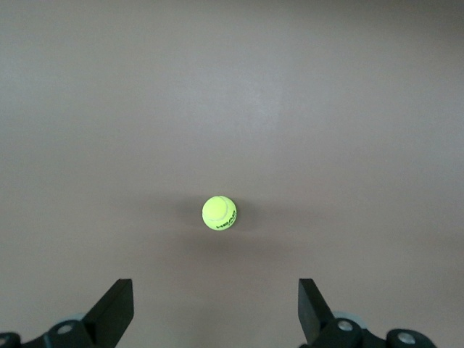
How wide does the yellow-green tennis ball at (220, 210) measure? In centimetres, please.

6.5

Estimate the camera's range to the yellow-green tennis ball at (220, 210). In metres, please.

0.526

